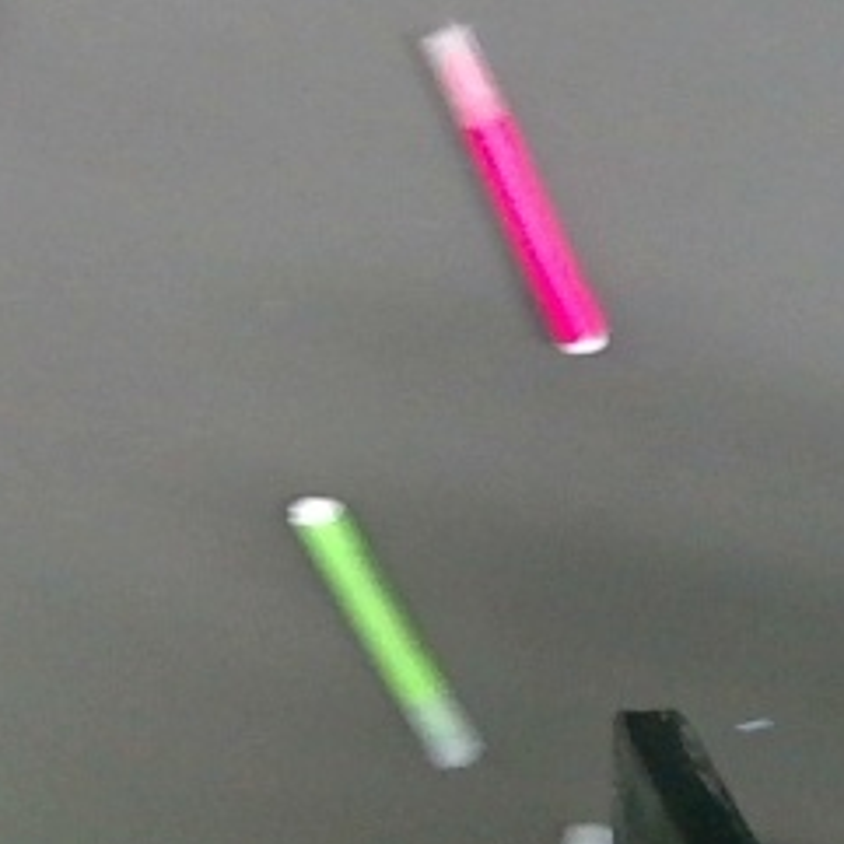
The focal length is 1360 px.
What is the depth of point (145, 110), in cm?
50.0
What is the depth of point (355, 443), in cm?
53.7
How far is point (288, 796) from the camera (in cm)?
58.4
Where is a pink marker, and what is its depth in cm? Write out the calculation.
Position in the image: (572, 313)
Edges: (442, 28), (590, 353)
Size in the image = √((590 - 442)² + (353 - 28)²) = 357 px
Physical size ≈ 13.4 cm
Depth = focal length × physical size / size in the image = 1360 × 13.4 / 357 = 51.0 cm
